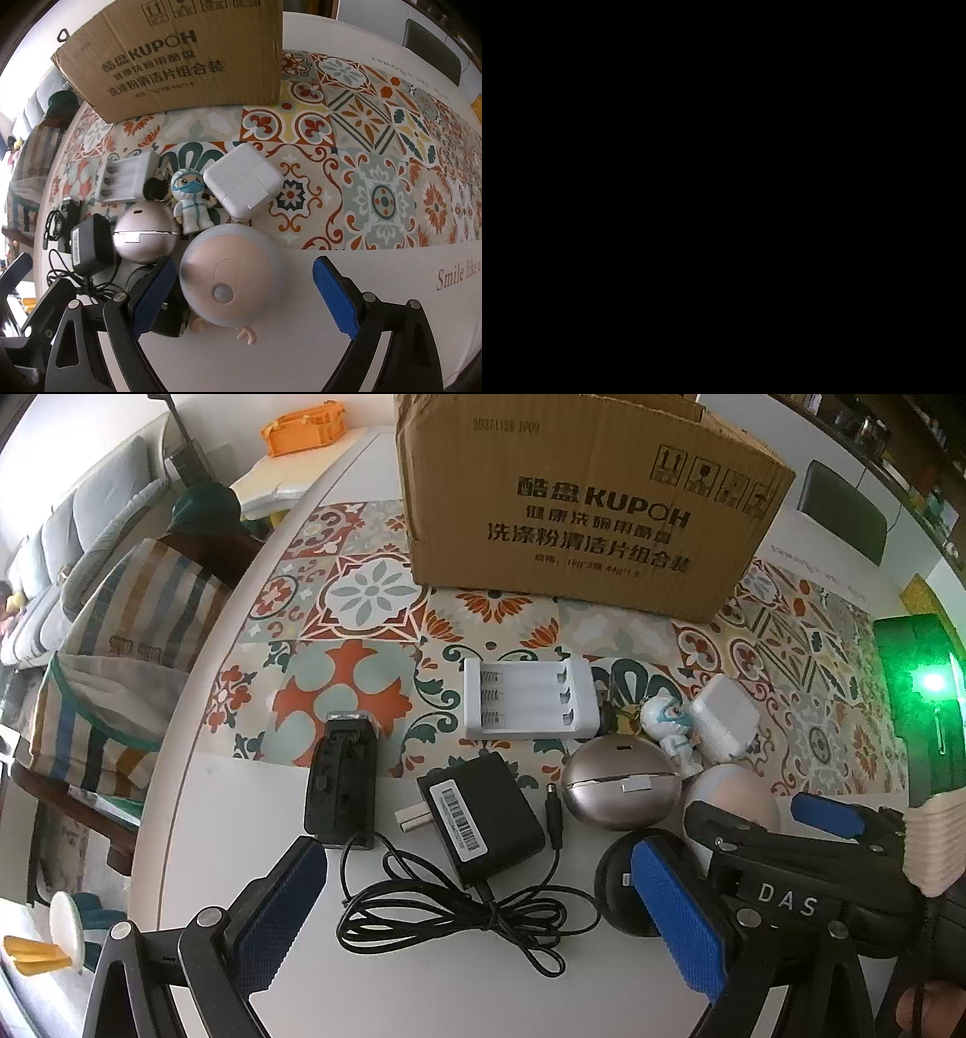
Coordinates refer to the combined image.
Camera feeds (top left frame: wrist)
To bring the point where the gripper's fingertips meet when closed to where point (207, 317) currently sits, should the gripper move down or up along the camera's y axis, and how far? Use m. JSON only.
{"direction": "down", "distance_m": 0.035}

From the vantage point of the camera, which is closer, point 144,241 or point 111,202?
point 144,241

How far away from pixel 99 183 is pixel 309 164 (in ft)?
0.696

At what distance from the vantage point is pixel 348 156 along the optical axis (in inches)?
5.90

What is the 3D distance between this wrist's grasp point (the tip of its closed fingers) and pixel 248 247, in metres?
0.023

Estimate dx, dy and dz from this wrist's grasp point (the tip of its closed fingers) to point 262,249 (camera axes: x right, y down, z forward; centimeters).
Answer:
(1.0, -1.1, -1.8)

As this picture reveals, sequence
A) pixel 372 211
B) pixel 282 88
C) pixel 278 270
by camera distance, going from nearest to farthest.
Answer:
1. pixel 278 270
2. pixel 372 211
3. pixel 282 88

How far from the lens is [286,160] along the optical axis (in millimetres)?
154

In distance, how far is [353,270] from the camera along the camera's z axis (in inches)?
4.88

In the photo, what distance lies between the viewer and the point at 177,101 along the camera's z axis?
6.60 inches

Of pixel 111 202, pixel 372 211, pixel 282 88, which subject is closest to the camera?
pixel 372 211

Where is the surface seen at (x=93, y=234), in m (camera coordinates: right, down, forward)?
(-0.136, 0.025, 0.126)

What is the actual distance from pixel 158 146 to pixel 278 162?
0.125m

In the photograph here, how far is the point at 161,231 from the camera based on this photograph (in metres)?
0.121

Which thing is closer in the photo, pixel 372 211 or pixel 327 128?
pixel 372 211

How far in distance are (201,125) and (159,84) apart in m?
0.064

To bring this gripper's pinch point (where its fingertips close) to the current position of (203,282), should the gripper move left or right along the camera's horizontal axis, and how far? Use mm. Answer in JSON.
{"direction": "left", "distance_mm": 25}

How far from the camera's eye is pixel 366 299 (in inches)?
2.45

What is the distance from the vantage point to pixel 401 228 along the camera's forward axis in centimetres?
12.6

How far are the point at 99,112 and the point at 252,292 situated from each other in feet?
0.893

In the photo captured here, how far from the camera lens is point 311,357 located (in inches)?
4.25

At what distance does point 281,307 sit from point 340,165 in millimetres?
129

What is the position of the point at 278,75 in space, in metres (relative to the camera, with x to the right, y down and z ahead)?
(0.030, -0.114, 0.129)

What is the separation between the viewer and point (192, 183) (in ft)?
0.429

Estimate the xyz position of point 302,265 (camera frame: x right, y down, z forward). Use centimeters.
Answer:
(4.4, 4.4, 13.1)

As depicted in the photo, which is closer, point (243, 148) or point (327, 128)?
point (243, 148)

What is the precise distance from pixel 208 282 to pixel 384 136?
0.728 ft
